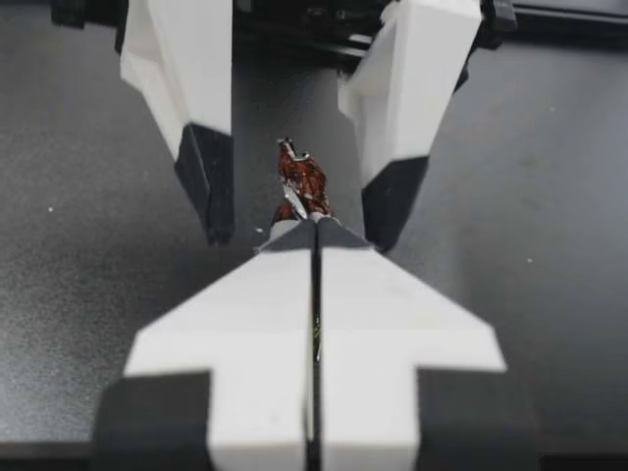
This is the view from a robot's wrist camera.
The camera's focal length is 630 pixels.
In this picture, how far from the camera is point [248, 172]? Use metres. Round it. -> 0.43 metres
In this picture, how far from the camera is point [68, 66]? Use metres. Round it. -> 0.47 metres
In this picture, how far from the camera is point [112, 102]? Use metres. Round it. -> 0.45 metres
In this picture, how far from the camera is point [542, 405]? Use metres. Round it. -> 0.35 metres
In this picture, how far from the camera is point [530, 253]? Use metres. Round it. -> 0.41 metres
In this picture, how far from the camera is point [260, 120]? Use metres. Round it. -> 0.46 metres
